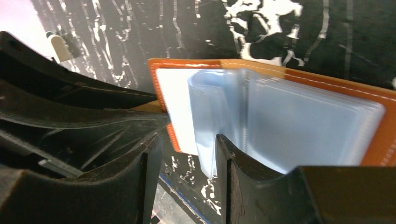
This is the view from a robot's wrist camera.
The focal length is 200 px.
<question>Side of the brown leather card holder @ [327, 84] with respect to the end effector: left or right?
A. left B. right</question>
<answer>B. right</answer>
